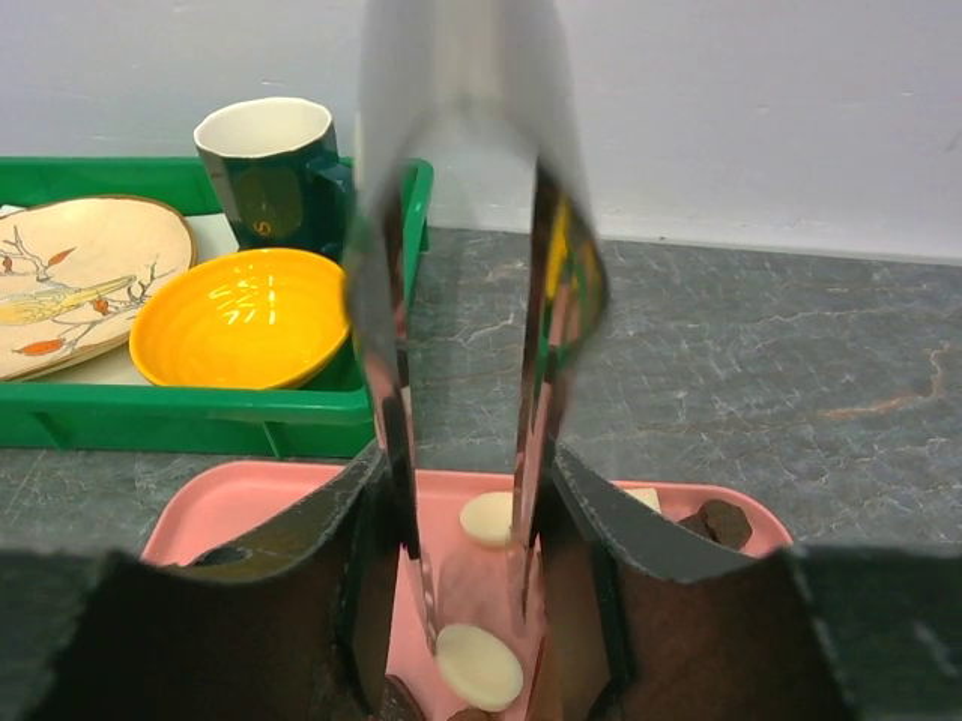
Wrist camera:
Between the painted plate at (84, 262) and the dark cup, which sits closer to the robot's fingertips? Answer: The dark cup
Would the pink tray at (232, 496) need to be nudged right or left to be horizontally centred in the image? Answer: Right
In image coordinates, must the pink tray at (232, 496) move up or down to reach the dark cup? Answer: Up
